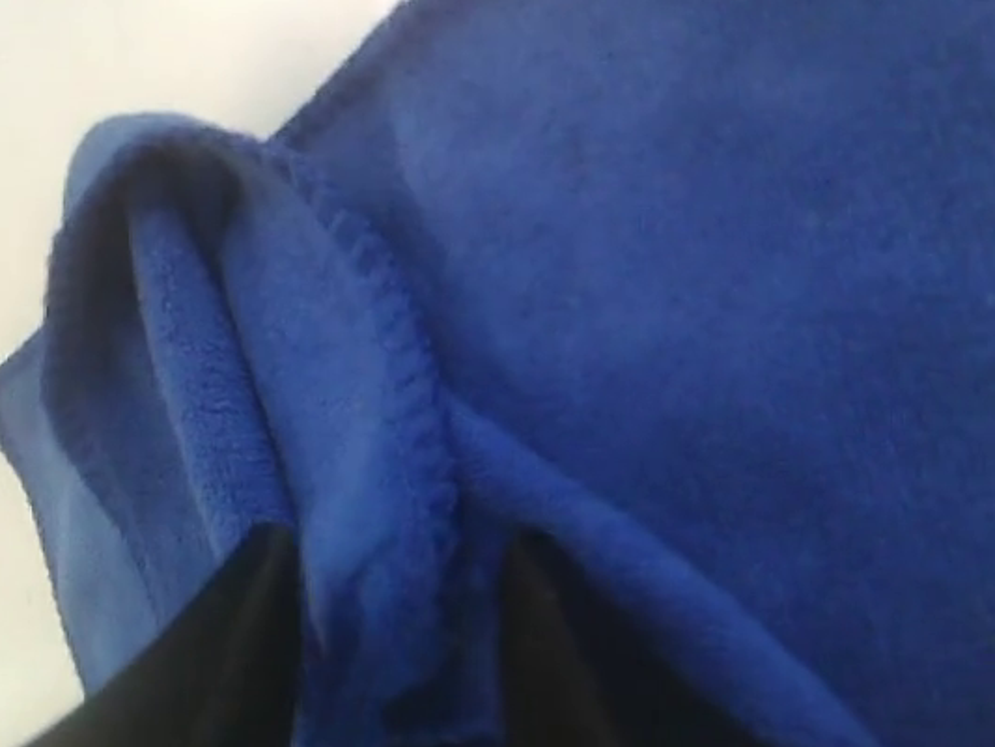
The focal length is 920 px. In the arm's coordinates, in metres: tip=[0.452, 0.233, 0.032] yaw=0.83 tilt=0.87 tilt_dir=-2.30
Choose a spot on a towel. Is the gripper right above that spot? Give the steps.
Towel: pixel (611, 264)
Going straight down, the gripper lands at: (405, 596)
Error right in the image ≈ 0.010 m
Error up in the image ≈ 0.044 m
Image right, in the arm's axes = (cos(yaw), sin(yaw)) = (cos(0.83), sin(0.83)) = (0.675, 0.738)
Image up, in the arm's axes = (-sin(yaw), cos(yaw)) = (-0.738, 0.675)
Move = error right × image right + error up × image up = 0.010 × (0.675, 0.738) + 0.044 × (-0.738, 0.675) = (-0.026, 0.037) m
New position = tip + move = (0.452, 0.233) + (-0.026, 0.037) = (0.426, 0.270) m
Distance to move = √((-0.026)² + 0.037²) = 0.045 m
Lined up (within 0.02 m)? 0.045 ≥ 0.02, so no
